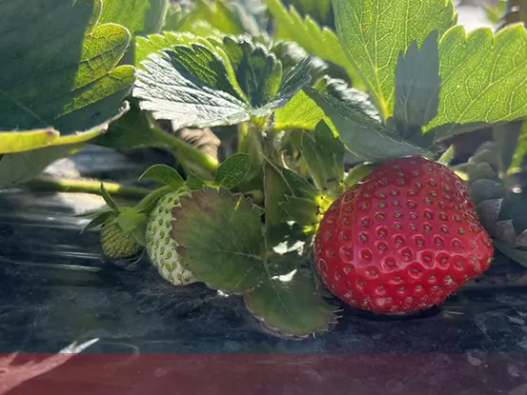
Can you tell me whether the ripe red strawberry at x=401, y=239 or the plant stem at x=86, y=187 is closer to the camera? The ripe red strawberry is closest.
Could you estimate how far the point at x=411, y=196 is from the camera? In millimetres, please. Its depth is about 243 millimetres.
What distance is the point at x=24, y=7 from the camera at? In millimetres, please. It's about 242 millimetres away.
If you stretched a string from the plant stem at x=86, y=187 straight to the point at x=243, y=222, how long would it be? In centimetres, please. I'd say 5.6 centimetres.
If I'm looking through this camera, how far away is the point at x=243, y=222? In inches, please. About 9.6 inches from the camera.
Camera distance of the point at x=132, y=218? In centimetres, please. Looks like 25.3 centimetres.
